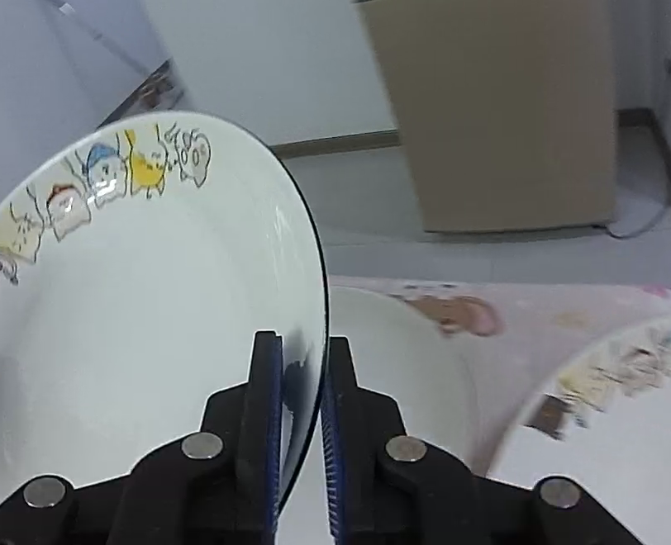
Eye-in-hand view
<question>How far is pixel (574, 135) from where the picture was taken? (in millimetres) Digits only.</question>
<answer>1031</answer>
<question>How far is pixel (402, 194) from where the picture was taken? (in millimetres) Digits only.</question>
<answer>1584</answer>
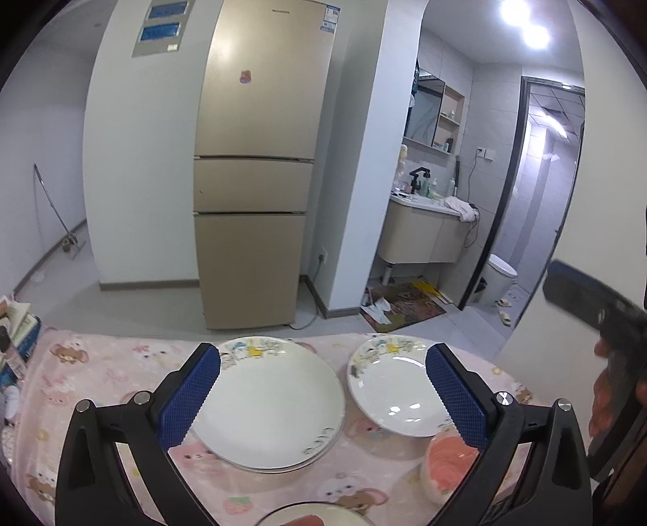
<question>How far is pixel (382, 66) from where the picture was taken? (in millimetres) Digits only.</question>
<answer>901</answer>
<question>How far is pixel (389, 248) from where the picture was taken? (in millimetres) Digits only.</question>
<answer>1558</answer>
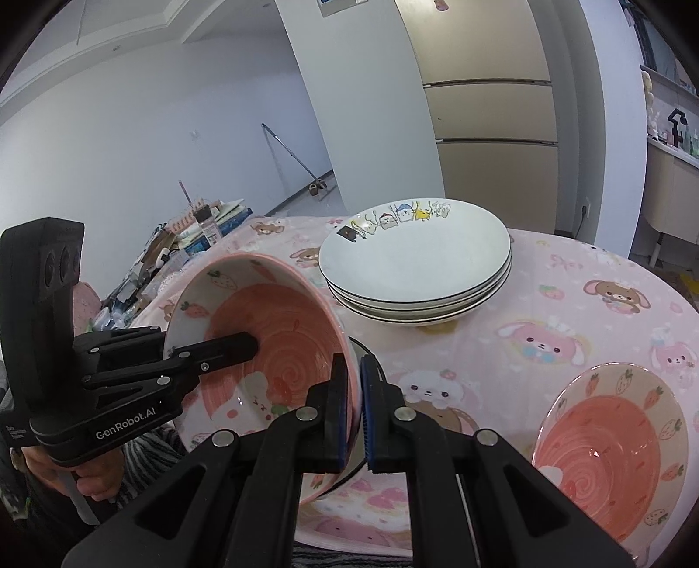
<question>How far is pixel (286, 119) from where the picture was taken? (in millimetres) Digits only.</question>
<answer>2720</answer>
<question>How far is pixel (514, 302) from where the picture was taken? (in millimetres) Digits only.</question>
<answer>226</answer>
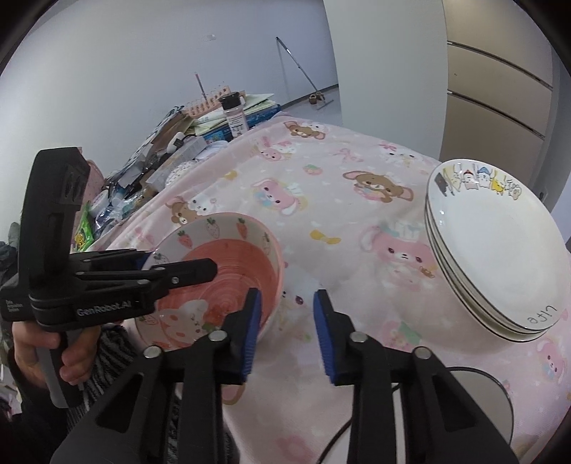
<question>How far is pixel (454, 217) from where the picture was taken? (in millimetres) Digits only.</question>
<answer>172</answer>
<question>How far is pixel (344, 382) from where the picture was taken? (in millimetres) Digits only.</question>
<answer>65</answer>
